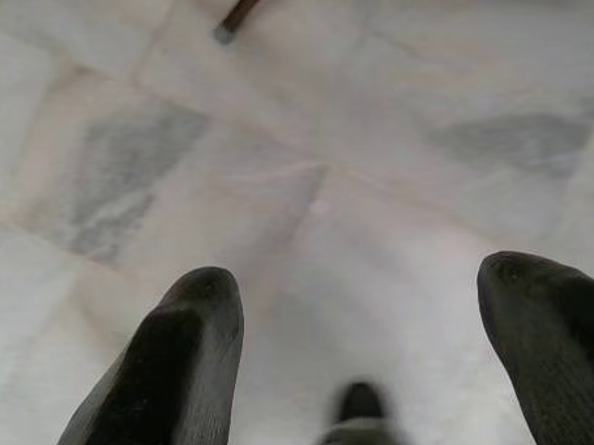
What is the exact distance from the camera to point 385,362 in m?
0.635

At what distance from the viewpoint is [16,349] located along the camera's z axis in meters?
0.736

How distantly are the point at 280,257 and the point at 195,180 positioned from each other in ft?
0.539

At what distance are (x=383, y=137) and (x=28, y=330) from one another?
55.4 centimetres

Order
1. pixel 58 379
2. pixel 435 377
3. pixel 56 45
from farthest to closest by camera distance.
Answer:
pixel 56 45
pixel 58 379
pixel 435 377

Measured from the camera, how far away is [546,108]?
2.199 ft

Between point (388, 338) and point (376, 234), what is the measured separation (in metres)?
0.130

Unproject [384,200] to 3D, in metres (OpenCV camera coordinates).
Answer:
(0.112, -0.028, 0.672)

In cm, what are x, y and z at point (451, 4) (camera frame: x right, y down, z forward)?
(21.9, -31.0, 74.3)

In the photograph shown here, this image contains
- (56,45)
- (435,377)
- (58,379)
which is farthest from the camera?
(56,45)

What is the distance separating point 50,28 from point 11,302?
438 millimetres

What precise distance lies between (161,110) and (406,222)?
39.2 cm

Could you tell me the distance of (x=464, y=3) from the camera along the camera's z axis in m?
0.744

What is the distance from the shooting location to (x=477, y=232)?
642 mm

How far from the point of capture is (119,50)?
825 millimetres

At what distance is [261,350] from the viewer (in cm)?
66.6

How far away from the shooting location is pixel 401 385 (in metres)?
0.627

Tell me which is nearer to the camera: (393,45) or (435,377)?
(435,377)

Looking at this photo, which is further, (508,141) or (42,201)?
(42,201)

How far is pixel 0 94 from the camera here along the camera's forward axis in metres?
0.848

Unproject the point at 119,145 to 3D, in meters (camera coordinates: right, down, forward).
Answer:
(-0.259, -0.112, 0.776)

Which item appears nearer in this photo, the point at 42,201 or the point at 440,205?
the point at 440,205

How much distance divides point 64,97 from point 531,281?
86.5 centimetres
